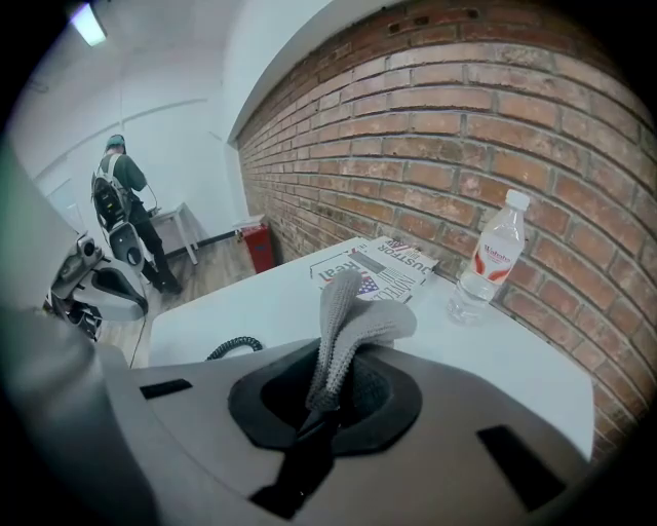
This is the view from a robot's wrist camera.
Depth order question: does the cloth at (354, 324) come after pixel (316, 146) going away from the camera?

No.

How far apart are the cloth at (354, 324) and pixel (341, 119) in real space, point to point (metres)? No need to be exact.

Roughly 0.58 m.

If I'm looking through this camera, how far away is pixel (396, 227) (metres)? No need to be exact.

Roughly 0.40 m.

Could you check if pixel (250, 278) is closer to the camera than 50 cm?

Yes.

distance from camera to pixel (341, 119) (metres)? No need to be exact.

Roughly 0.39 m.

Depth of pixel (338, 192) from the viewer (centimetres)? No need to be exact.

Roughly 53 cm.

